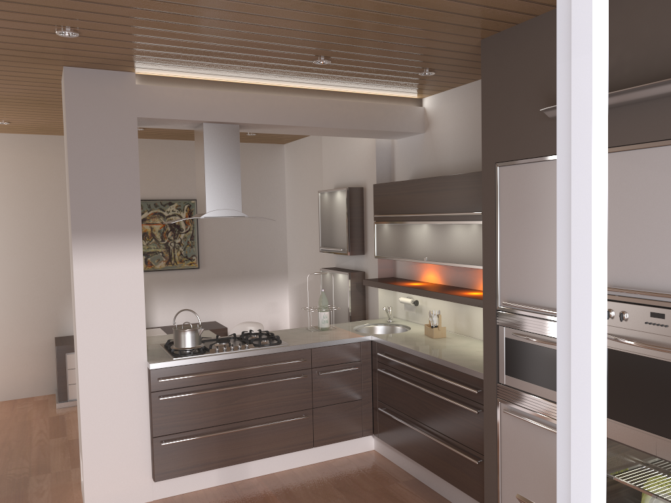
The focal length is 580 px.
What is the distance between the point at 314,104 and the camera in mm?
4110

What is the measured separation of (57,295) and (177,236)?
1381mm

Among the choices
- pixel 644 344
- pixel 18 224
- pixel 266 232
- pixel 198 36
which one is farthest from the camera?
pixel 266 232

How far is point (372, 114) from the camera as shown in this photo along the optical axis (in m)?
4.32

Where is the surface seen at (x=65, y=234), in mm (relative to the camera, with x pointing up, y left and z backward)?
(182, 2833, -6090)

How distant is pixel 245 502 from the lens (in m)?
3.67

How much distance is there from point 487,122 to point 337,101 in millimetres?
1448

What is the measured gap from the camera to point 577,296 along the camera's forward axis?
53 cm

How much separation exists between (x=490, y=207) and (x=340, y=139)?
270 centimetres

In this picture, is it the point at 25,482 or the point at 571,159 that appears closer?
the point at 571,159

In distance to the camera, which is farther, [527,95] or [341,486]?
[341,486]

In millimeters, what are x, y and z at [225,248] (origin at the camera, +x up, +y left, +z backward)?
(35, 1298, -6870)

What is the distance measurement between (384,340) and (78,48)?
8.68 feet

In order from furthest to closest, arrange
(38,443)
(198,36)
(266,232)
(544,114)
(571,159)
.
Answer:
(266,232), (38,443), (198,36), (544,114), (571,159)

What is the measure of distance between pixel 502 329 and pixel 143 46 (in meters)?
2.38

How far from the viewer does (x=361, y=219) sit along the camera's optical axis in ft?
16.9

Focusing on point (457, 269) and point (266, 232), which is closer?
point (457, 269)

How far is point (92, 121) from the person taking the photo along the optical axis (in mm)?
3466

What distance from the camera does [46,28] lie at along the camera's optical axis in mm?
2723

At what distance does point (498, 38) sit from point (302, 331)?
2578mm

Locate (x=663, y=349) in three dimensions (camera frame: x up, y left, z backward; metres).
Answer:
(-0.37, -1.23, -2.17)

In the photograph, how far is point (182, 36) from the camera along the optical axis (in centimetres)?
288

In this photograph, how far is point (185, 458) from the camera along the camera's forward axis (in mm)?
3723
